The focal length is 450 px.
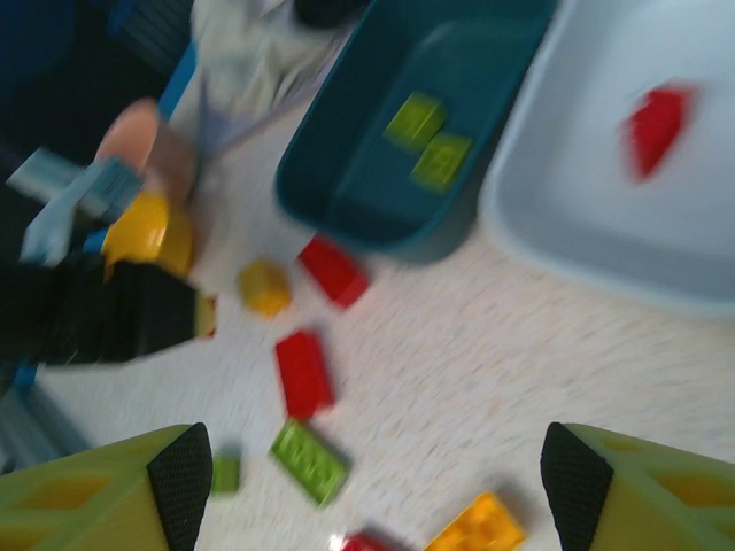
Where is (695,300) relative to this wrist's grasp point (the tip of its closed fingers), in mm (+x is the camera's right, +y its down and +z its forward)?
(142, -26, 102)

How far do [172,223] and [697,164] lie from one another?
1.441 ft

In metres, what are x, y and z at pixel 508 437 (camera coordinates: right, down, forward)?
(0.086, 0.097, 0.276)

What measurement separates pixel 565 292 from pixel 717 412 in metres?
0.099

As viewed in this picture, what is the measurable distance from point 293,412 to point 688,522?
303mm

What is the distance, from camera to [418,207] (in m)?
0.362

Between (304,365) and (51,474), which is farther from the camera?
(304,365)

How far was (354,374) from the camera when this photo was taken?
34.6cm

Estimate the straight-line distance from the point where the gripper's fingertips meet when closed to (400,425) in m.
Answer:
0.231

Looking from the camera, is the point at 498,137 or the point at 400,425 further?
the point at 400,425

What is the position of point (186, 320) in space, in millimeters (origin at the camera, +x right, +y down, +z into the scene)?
(-114, 25, 279)

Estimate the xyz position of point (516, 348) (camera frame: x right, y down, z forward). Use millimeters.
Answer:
(95, 44, 291)

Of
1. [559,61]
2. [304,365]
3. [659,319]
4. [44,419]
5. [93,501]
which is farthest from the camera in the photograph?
[44,419]

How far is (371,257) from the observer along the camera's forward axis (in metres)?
0.374

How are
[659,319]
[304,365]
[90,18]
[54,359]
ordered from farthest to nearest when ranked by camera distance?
[90,18] > [304,365] > [659,319] > [54,359]

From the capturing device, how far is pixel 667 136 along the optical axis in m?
0.264

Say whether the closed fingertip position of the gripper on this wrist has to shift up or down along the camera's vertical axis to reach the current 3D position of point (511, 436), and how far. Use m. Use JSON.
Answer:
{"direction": "down", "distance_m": 0.062}

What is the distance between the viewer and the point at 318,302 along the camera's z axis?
38.7 centimetres

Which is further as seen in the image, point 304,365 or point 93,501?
point 304,365

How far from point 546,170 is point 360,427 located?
0.225 m

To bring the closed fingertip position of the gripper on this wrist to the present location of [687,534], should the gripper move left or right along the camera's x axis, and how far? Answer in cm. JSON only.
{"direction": "right", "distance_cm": 3.7}

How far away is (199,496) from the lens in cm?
8.8

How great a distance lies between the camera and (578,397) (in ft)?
0.867

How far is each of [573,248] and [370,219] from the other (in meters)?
0.164

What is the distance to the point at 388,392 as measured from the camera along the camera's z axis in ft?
1.072

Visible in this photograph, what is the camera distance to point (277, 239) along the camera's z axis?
438 millimetres

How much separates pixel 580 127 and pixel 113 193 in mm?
315
